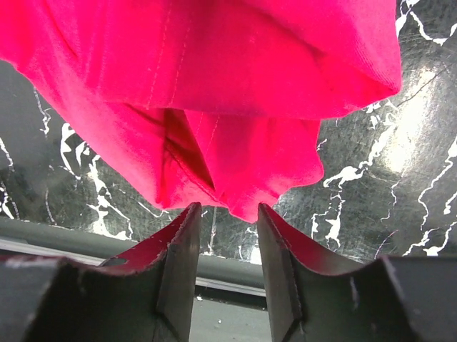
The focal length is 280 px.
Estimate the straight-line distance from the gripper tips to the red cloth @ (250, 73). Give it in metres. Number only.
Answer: 0.078
